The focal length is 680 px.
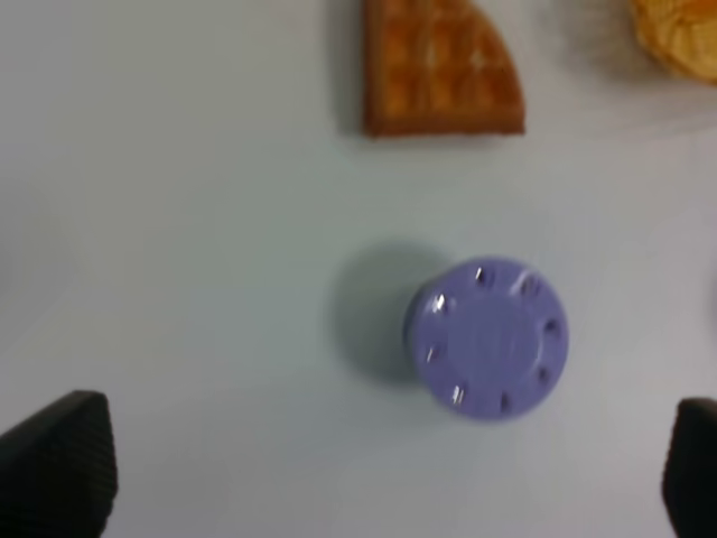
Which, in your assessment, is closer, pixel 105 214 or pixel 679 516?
pixel 679 516

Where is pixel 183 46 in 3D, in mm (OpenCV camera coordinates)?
(-91, -113, 343)

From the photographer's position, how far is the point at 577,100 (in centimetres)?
37.8

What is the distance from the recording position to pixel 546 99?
1.231 feet

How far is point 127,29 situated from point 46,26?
0.123 ft

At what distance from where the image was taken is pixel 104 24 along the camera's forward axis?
0.34 meters

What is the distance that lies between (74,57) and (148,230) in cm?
9.1

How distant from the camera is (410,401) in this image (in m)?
0.35

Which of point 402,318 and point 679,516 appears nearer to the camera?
point 679,516

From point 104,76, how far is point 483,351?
0.23m

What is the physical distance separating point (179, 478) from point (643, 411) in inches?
9.78

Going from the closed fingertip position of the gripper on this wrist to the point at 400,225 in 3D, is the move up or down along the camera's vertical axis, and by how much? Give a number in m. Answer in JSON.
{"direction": "up", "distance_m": 0.055}

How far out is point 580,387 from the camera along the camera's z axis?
37.1cm

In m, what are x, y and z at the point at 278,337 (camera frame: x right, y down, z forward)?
(-0.044, 0.033, 0.345)

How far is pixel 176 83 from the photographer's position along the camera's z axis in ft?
1.12

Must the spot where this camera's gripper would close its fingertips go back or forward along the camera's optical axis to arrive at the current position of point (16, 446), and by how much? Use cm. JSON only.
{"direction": "back", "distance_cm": 2.5}

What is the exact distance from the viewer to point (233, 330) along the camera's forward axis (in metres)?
0.34

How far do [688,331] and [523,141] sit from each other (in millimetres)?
141

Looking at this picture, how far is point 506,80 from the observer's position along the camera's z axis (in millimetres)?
339

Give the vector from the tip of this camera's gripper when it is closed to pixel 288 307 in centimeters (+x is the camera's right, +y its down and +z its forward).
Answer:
(-4.2, -1.2, 22.3)

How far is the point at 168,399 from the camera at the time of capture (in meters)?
0.33

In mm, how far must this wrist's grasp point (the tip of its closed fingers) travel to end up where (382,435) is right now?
234

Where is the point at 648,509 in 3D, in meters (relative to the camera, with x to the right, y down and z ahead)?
(0.155, 0.129, 0.375)

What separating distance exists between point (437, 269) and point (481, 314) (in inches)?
2.22
